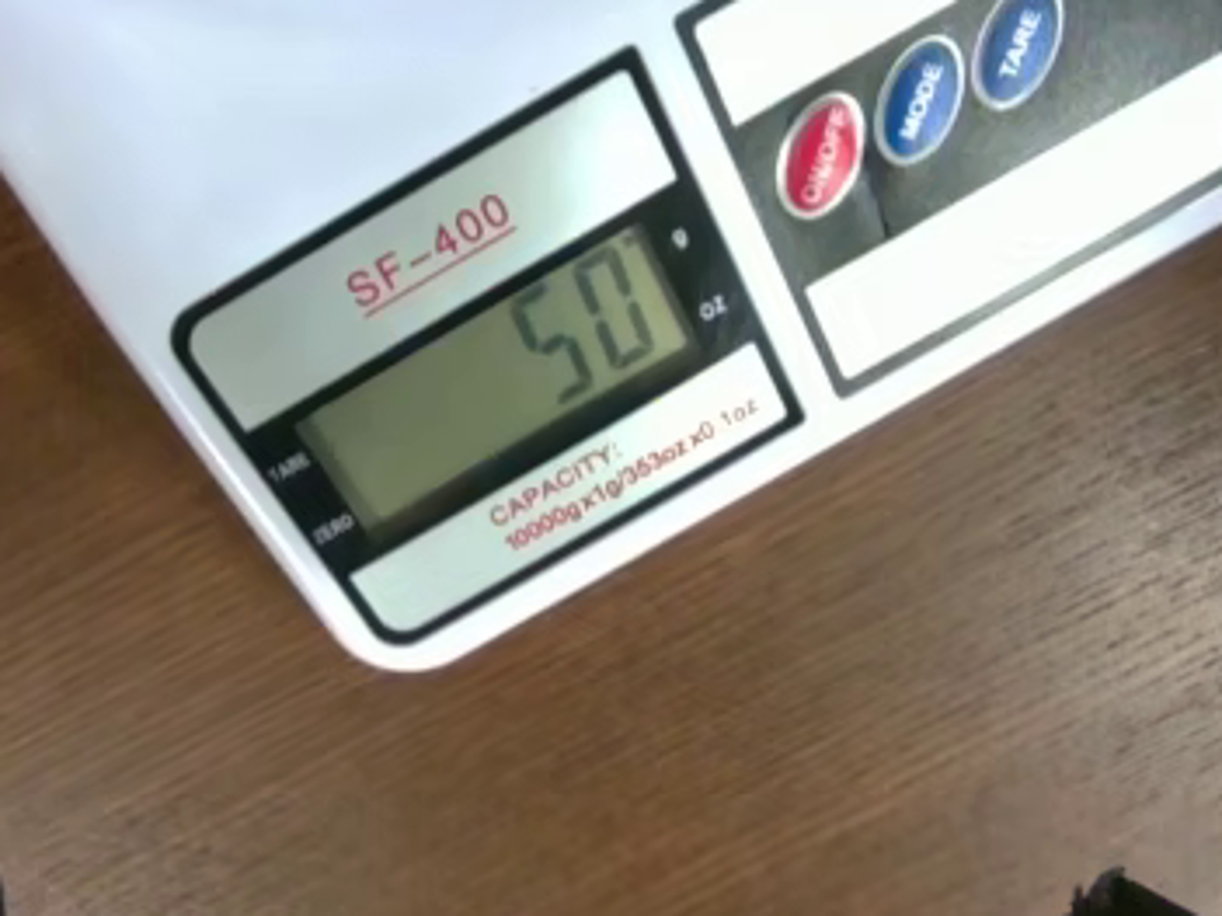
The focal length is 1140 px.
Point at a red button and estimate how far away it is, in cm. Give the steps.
Pixel: (823, 144)
Endpoints: (801, 218), (842, 96)
Size in the image = sqrt((842 - 801)**2 + (218 - 96)**2) = 129 px
Actual size ~ 1.6 cm
Depth = focal length * actual size / size in the image = 1140 * 1.6 / 129 = 14.1 cm
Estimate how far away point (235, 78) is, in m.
0.13
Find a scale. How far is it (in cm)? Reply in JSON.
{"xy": [544, 196], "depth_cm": 14.3}
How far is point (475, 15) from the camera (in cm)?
13.4
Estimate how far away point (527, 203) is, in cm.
14.3
